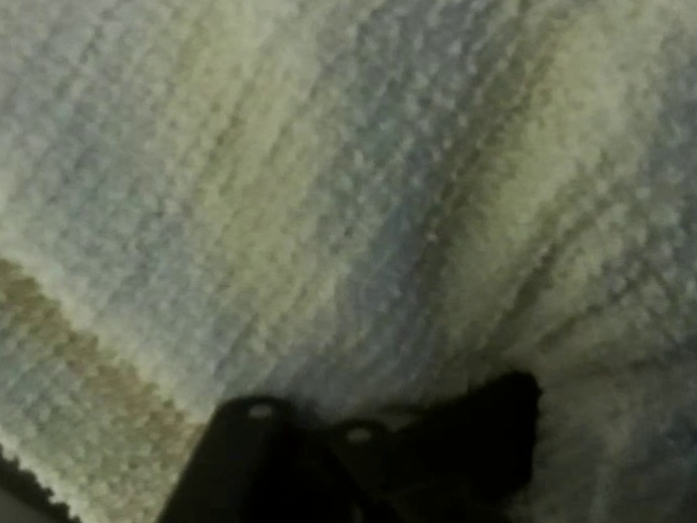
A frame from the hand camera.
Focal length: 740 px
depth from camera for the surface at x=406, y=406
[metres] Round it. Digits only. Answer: 0.13
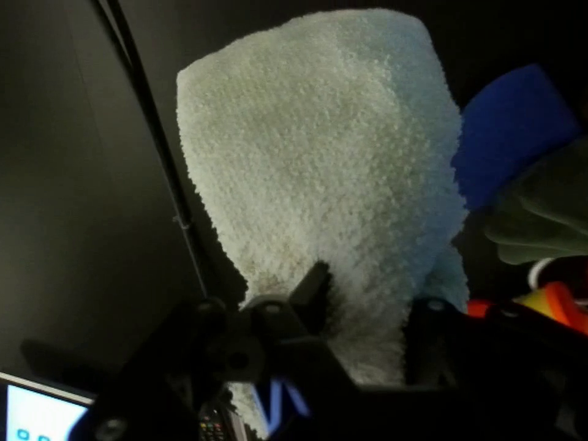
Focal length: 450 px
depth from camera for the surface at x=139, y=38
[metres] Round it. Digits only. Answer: 0.36
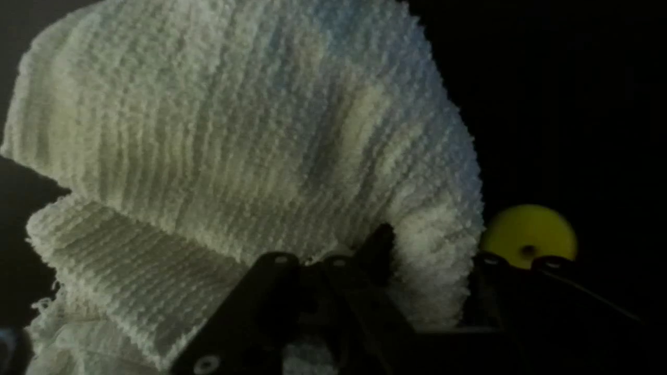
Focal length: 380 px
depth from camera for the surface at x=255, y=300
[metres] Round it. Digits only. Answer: 0.10
